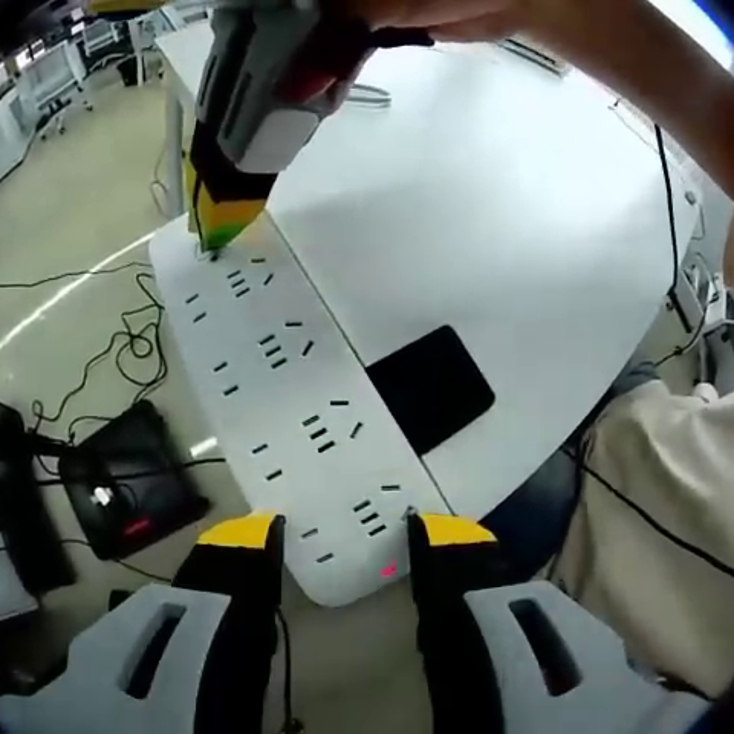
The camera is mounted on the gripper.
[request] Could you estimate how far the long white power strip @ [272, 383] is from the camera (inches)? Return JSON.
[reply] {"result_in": 5.4}
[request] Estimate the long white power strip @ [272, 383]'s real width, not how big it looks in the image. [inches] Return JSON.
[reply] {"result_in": 2.8}
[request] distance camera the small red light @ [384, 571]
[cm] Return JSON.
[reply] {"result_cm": 11.6}
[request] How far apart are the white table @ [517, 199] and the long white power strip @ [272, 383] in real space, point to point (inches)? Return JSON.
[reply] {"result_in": 9.5}
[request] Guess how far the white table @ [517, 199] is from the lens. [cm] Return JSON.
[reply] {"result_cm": 21.2}
